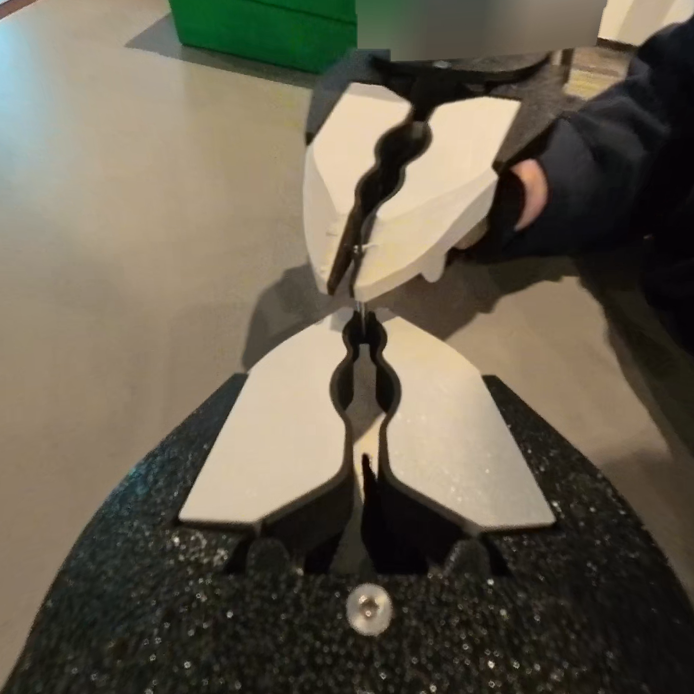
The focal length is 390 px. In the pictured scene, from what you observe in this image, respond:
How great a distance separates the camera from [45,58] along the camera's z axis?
0.345 meters

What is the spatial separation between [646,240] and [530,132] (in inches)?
10.24

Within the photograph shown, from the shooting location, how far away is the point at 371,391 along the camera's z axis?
19.0 cm

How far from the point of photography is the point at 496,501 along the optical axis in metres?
0.066

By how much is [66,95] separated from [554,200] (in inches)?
14.73

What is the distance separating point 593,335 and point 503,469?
204 millimetres

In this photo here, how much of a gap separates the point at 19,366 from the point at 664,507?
0.294 m

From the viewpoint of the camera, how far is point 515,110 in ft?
0.422

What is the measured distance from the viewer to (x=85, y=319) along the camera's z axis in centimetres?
19.4

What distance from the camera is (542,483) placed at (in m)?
0.069

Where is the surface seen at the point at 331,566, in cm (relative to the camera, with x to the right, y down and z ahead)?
(-0.5, 8.0, 14.4)

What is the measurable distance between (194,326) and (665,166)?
30.8 cm

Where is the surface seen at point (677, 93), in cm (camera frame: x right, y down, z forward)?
(20.5, -15.7, 22.7)

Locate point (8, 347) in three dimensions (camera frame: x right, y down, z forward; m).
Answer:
(-0.150, 0.000, 0.180)

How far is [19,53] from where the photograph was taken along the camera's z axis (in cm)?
34.4

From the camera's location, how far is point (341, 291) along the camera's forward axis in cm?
22.7

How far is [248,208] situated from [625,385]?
10.01 inches

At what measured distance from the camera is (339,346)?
4.17 inches
